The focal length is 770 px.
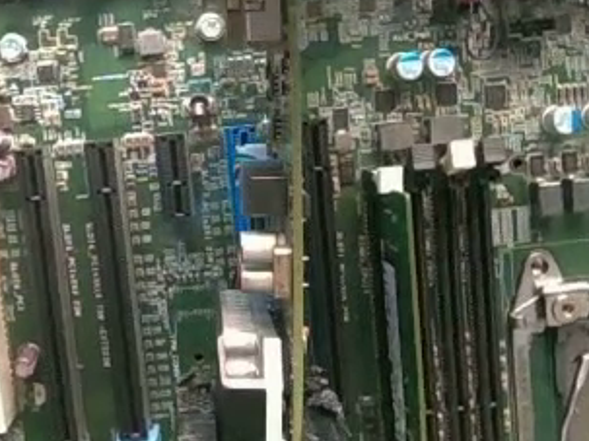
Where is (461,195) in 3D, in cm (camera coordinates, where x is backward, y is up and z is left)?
(-23.6, 0.8, -5.0)

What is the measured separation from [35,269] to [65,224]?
0.052 ft

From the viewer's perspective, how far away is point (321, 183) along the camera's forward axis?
22.7cm

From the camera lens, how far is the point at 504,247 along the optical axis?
9.58 inches

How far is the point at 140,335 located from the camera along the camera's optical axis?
231 mm

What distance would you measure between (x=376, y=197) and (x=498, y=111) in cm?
4.7

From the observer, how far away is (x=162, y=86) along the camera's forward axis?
0.729 feet

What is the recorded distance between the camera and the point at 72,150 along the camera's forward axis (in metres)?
0.222

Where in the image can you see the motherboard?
[84,92]

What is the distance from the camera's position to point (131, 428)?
0.763 ft

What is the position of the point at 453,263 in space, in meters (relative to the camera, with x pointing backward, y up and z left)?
(-0.240, -0.013, -0.048)

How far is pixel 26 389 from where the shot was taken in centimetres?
23.0

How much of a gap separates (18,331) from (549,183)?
0.166m

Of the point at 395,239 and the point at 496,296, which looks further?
the point at 496,296

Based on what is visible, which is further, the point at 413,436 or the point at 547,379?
the point at 547,379

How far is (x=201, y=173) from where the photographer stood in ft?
0.748

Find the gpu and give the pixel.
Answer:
(251,373)

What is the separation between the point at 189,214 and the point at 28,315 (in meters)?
0.059
